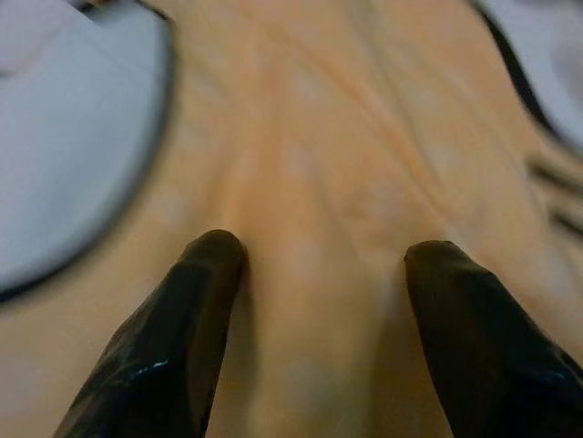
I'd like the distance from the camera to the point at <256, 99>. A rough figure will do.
Close to 13 centimetres.

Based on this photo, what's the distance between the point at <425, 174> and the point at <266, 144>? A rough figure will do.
It comes to 5 centimetres.

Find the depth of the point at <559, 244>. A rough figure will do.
It's about 10 centimetres away.

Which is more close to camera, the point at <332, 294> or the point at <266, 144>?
It looks like the point at <332, 294> is nearer.

